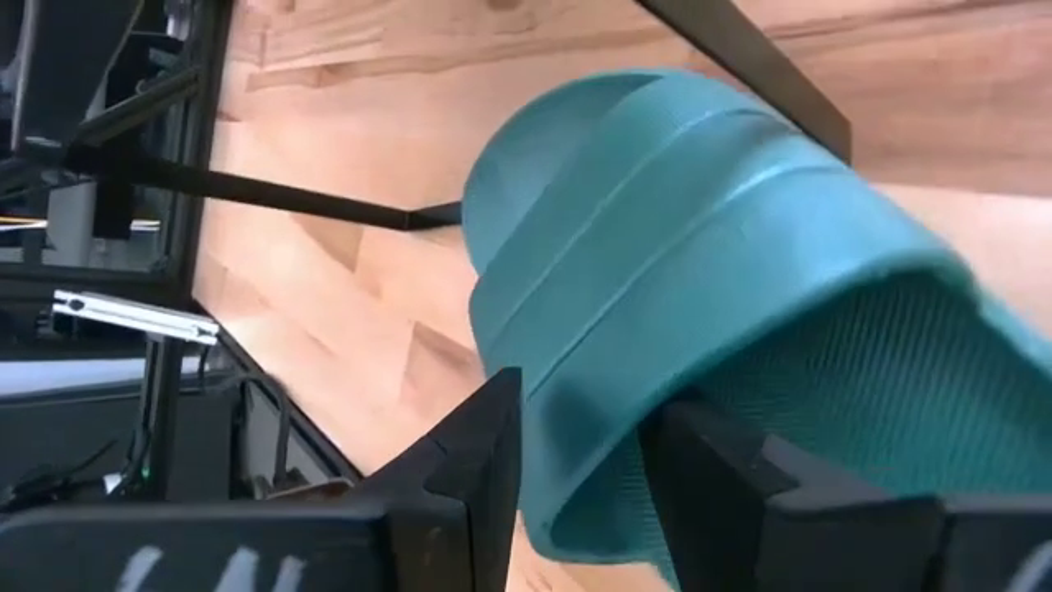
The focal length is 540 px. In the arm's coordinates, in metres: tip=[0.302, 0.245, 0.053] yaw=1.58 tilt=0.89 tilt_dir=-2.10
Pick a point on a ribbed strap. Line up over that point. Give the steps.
Ribbed strap: at (658, 212)
Where the gripper would land: (587, 389)
Offset right in the picture ≈ 0.016 m
Offset up in the picture ≈ 0.034 m
Picture right, in the arm's axes = (cos(yaw), sin(yaw)) = (cos(1.58), sin(1.58)) = (-0.009, 1.000)
Picture up, in the arm's axes = (-sin(yaw), cos(yaw)) = (-1.000, -0.009)
Move = offset right × picture right + offset up × picture up = 0.016 × (-0.009, 1.000) + 0.034 × (-1.000, -0.009) = (-0.034, 0.016) m
Target = tip + move = (0.302, 0.245) + (-0.034, 0.016) = (0.268, 0.261) m
Distance to move = √((-0.034)² + 0.016²) = 0.038 m
Lined up already (within 0.02 m)? 0.038 ≥ 0.02, so no
